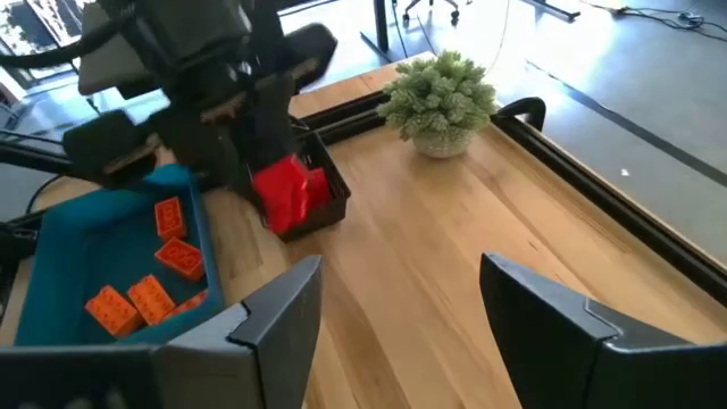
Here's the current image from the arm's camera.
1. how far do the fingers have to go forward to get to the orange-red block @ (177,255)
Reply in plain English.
Approx. 30.6 cm.
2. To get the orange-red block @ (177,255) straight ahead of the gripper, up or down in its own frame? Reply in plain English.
Shift down.
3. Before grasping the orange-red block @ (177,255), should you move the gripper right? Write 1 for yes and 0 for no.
0
